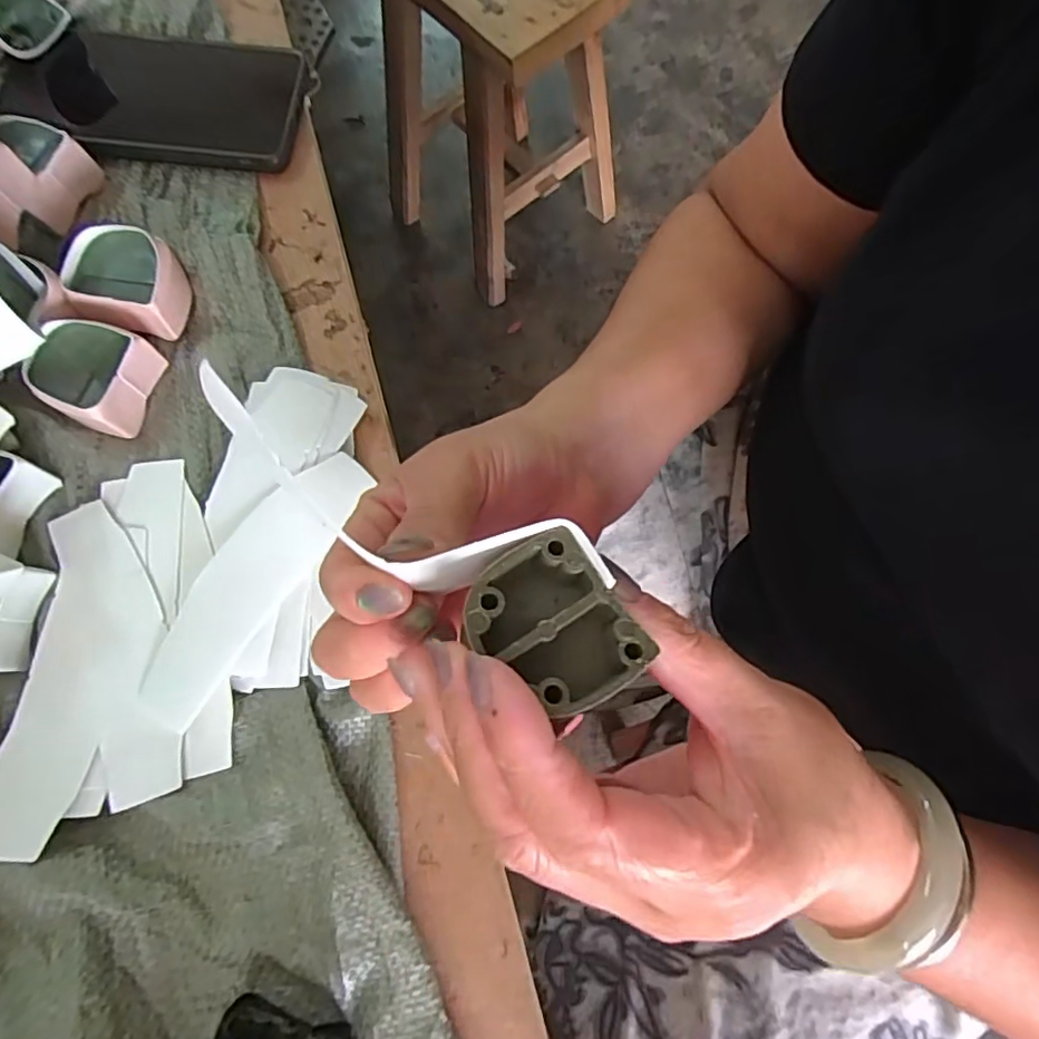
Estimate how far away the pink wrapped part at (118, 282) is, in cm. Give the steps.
Opposite edges: (63, 258), (193, 296)
Real size ≈ 6.6 cm
Apparent size = √((193 − 63)² + (296 − 258)²) = 135 px
Focal length ≈ 640 px
Depth = focal length × real size ÷ apparent size = 640 × 6.6 ÷ 135 = 31.3 cm
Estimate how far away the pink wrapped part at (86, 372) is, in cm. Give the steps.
Opposite edges: (22, 364), (145, 416)
Real size ≈ 6.3 cm
Apparent size = √((145 − 22)² + (416 − 364)²) = 134 px
Depth = focal length × real size ÷ apparent size = 640 × 6.3 ÷ 134 = 30.1 cm
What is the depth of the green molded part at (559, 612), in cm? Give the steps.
Opposite edges: (504, 552), (609, 701)
Real size ≈ 4.8 cm
Apparent size = √((609 − 504)² + (701 − 552)²) = 182 px
Depth = focal length × real size ÷ apparent size = 640 × 4.8 ÷ 182 = 16.9 cm
